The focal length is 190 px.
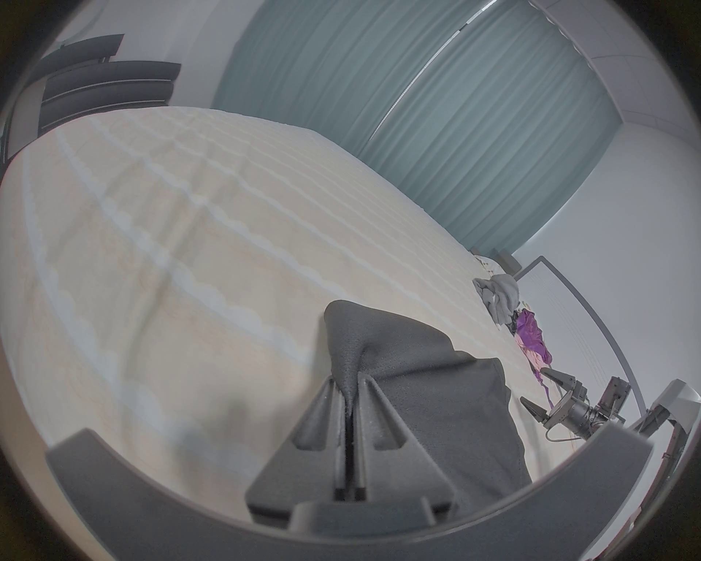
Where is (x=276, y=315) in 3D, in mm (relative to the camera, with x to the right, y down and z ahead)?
(-54, 26, 132)

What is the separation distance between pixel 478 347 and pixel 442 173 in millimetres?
1501

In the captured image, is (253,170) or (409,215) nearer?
(253,170)

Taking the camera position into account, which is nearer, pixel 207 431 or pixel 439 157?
pixel 207 431

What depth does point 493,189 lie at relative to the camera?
1261 millimetres

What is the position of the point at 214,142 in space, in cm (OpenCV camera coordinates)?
(-23.4, -23.8, 23.8)

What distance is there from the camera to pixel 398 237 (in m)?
0.41

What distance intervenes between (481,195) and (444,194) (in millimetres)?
334

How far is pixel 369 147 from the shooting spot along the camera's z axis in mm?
1296

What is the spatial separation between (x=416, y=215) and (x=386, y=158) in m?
0.87

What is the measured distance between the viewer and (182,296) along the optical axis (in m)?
0.10

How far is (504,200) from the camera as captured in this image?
1284mm

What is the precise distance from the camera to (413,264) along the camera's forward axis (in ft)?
1.17

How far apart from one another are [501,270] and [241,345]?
1.55 meters

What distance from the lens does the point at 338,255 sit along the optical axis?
22.9cm

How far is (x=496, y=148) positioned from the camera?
41.70 inches

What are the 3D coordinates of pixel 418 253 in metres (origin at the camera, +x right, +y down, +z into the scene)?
(0.158, -0.062, 0.422)

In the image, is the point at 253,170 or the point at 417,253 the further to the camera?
the point at 417,253

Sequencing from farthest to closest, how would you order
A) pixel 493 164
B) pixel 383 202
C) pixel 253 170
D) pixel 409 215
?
pixel 493 164
pixel 409 215
pixel 383 202
pixel 253 170

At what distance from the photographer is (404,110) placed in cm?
107.9

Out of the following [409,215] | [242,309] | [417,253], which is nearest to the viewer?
[242,309]

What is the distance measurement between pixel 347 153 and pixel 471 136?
3.307 ft

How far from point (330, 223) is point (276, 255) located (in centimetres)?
12.5
